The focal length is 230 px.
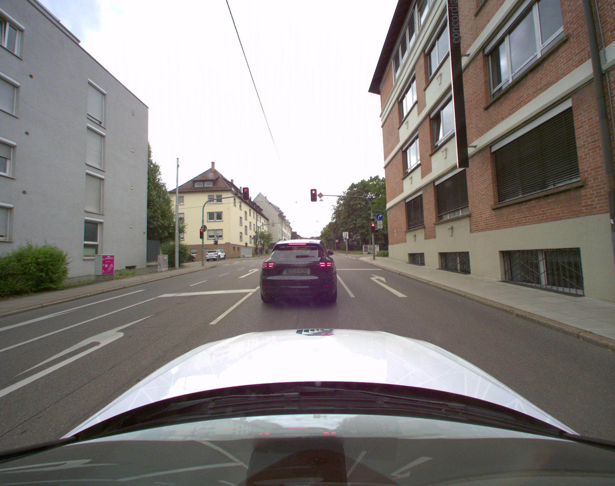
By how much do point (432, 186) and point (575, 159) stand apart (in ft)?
22.2

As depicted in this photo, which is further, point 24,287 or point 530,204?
point 24,287

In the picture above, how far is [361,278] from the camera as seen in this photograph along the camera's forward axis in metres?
10.1

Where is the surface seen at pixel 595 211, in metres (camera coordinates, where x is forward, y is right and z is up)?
(5.26, 6.49, 0.68)

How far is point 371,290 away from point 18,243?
15.2m

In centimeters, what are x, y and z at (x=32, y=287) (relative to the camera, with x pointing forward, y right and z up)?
(855, -1039, -169)

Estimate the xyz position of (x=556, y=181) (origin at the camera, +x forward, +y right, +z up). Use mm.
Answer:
(6159, 6545, 1589)

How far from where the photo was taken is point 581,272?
5.52 meters

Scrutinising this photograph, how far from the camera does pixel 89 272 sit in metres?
13.3

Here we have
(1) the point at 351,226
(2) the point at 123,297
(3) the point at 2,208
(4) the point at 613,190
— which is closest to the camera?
(4) the point at 613,190

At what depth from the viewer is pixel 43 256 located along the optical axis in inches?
344

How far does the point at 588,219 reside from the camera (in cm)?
539

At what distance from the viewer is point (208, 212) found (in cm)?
3766

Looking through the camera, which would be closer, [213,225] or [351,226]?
[213,225]

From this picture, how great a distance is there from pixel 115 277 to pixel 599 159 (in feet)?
62.1

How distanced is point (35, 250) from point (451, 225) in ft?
55.7

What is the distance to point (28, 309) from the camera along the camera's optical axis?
6.66 m

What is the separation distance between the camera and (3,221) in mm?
9795

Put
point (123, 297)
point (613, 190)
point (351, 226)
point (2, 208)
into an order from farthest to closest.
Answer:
point (351, 226) → point (2, 208) → point (123, 297) → point (613, 190)

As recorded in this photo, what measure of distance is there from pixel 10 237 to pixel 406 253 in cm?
2062

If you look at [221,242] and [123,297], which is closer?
[123,297]

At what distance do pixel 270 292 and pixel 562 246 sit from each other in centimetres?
756

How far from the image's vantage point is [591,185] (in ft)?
17.4
